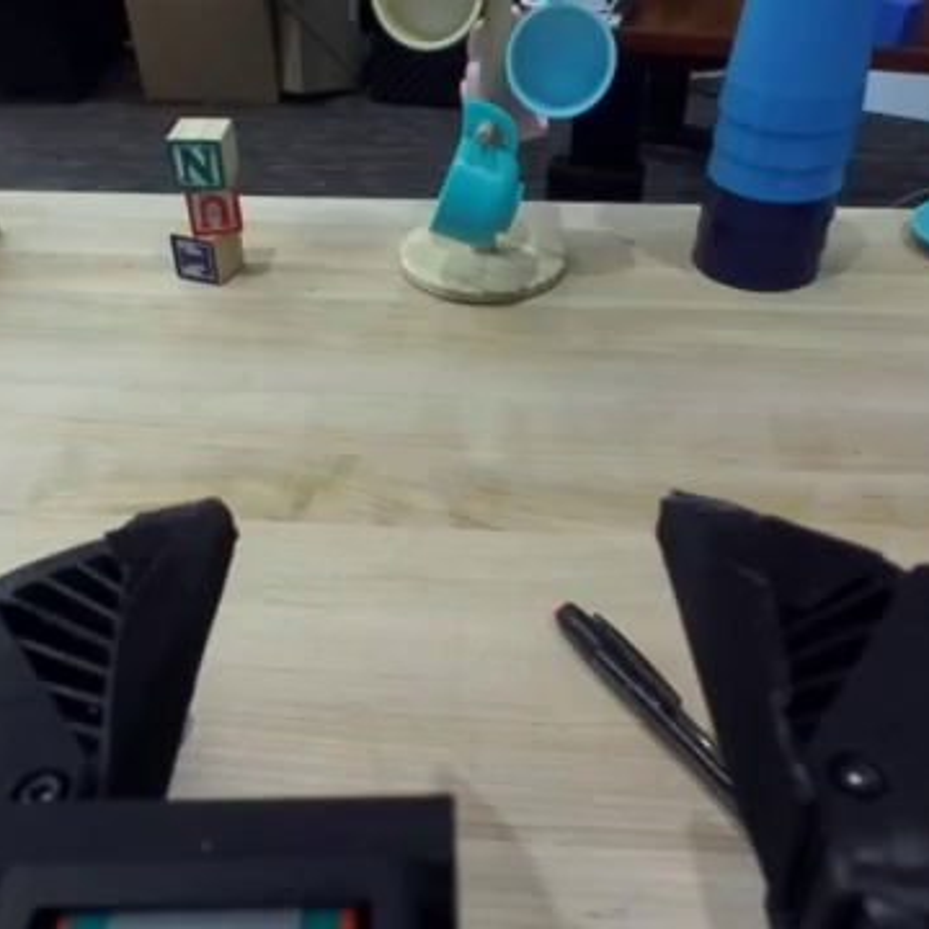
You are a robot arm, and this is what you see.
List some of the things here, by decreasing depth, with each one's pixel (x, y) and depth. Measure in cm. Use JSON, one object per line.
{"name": "cardboard box", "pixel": [187, 50], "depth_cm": 312.5}
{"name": "wooden alphabet block", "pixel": [197, 259], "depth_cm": 54.8}
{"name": "colorful toy brick", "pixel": [212, 212], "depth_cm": 53.2}
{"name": "wooden alphabet block", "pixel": [202, 153], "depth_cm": 50.7}
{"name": "blue cup", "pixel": [481, 197], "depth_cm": 48.8}
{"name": "blue cup", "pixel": [561, 60], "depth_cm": 48.1}
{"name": "black pen", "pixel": [594, 638], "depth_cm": 34.6}

